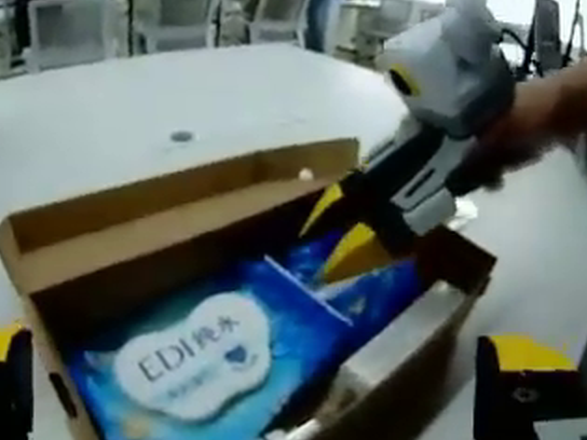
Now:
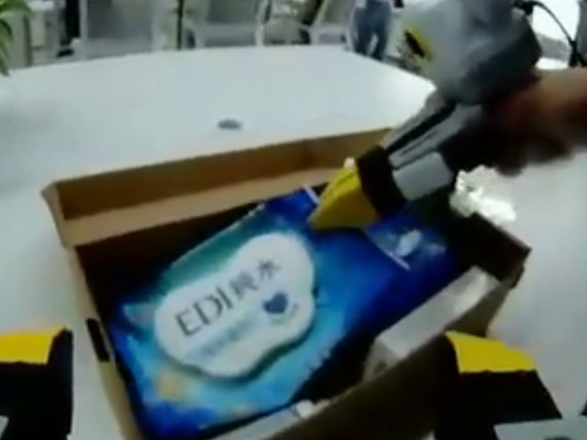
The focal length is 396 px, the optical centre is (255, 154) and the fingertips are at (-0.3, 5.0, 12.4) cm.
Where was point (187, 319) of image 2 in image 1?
[149, 365]
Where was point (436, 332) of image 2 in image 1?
[410, 354]
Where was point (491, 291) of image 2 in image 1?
[459, 305]
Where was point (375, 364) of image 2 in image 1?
[340, 397]
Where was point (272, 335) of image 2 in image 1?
[234, 382]
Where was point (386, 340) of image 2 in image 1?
[353, 367]
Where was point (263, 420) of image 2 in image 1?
out of view
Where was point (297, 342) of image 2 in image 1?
[257, 388]
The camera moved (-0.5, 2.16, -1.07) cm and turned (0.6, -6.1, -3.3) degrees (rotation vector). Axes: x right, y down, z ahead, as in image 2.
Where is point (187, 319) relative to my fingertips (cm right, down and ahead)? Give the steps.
Same point in image 1: (149, 365)
Lens distortion: too large to triangulate
Estimated depth ≈ 22.4 cm
Right of the camera ≈ -4.2 cm
Down from the camera ≈ 10.0 cm
From the fingertips = (right, down, depth) - fingertips = (-4.2, 10.0, 22.4) - (-0.3, 5.0, 12.4) = (-3.9, 5.0, 10.0) cm
Between the fingers? no
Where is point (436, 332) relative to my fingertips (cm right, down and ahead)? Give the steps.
Same point in image 1: (410, 354)
Lens distortion: too large to triangulate
Estimated depth ≈ 20.6 cm
Right of the camera ≈ 11.1 cm
Down from the camera ≈ 10.9 cm
From the fingertips = (right, down, depth) - fingertips = (11.1, 10.9, 20.6) - (-0.3, 5.0, 12.4) = (11.4, 5.9, 8.2) cm
Between the fingers? no
